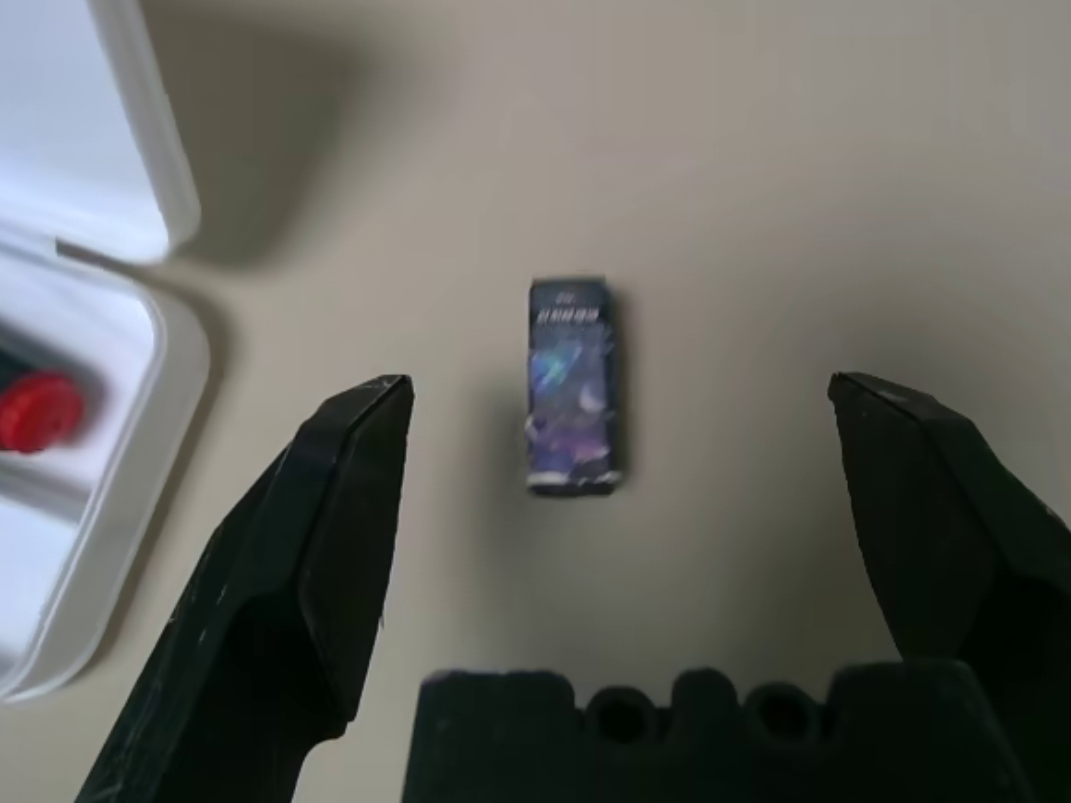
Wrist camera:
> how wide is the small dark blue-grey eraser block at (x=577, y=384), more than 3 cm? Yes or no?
No.
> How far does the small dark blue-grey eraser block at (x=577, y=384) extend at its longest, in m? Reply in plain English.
The length of the small dark blue-grey eraser block at (x=577, y=384) is about 0.044 m.
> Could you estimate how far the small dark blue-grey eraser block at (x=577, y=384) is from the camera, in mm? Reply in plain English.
The range from the camera to the small dark blue-grey eraser block at (x=577, y=384) is 145 mm.
